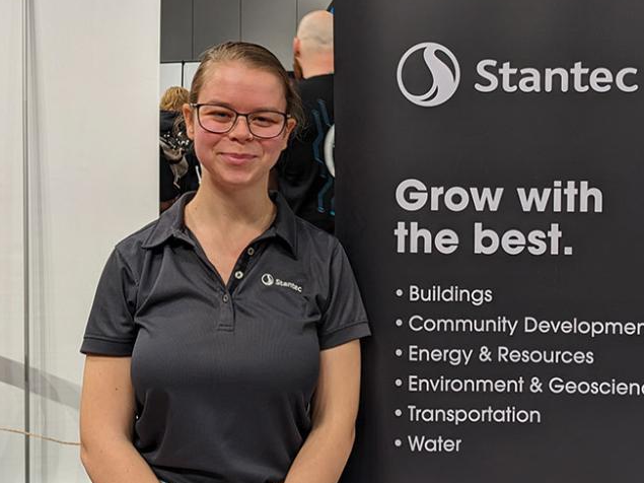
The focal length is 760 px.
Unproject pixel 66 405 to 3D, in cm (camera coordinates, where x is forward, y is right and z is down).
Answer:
(294, -96, 62)

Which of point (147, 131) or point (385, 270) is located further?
point (147, 131)

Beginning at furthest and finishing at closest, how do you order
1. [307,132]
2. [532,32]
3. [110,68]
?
[110,68] → [307,132] → [532,32]

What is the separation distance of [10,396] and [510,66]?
2.42m

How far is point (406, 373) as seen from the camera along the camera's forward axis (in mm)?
1351

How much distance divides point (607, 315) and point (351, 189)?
50cm

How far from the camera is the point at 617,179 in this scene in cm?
126

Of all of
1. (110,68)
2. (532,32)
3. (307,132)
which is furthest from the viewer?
(110,68)

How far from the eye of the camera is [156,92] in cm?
281

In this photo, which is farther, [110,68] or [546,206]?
[110,68]

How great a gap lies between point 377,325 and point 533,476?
38cm

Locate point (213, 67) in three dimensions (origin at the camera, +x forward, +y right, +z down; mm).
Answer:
(1271, -176, -284)

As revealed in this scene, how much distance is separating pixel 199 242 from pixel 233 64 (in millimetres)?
302

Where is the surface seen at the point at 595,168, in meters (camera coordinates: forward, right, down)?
(1.27, 0.47, -0.12)

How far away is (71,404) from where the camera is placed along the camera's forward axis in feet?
9.63

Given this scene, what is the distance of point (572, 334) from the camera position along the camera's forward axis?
4.21ft

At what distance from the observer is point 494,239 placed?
1306 mm

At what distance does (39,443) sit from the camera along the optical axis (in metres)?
2.98

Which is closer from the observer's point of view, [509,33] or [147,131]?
[509,33]

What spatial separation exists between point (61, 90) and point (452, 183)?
6.47 ft

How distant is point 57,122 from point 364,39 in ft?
6.00

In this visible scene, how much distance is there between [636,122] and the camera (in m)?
1.25

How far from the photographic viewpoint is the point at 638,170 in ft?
4.10
